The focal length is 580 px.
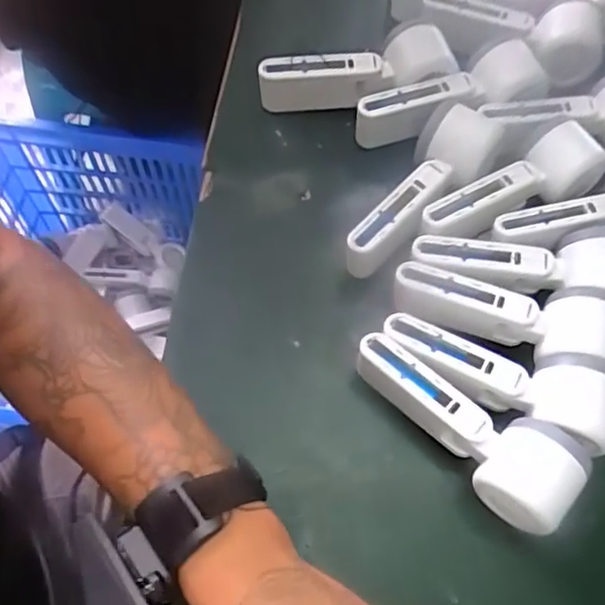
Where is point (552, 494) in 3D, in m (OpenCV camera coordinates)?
(0.151, 0.116, 0.335)

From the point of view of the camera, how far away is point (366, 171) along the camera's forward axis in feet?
1.654

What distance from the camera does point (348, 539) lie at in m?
0.367

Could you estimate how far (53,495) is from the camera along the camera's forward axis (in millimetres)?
496

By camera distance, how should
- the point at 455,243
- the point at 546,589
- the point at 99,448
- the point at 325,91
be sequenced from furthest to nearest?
the point at 325,91
the point at 455,243
the point at 546,589
the point at 99,448

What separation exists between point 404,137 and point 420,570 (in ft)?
1.138

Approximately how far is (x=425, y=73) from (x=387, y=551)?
37.1cm

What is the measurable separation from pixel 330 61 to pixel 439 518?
0.363 m

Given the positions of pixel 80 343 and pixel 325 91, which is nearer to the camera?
pixel 80 343

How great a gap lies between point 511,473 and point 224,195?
0.991ft

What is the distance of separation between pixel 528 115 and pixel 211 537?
0.407 m

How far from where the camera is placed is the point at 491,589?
1.155 feet

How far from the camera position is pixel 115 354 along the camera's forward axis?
32.0 centimetres

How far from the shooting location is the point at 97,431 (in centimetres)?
29.8

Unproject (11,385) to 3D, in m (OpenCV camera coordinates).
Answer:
(-0.157, 0.046, 0.324)

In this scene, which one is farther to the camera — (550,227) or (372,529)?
(550,227)

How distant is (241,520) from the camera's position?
0.903ft

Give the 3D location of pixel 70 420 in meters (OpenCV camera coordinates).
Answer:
(-0.119, 0.061, 0.303)

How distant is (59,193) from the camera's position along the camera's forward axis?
1.017 metres

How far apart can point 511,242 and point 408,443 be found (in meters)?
0.168

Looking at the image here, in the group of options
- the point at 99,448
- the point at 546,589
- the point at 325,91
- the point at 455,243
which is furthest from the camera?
the point at 325,91

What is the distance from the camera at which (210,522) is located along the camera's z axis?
0.872 feet

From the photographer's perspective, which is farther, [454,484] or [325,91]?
[325,91]
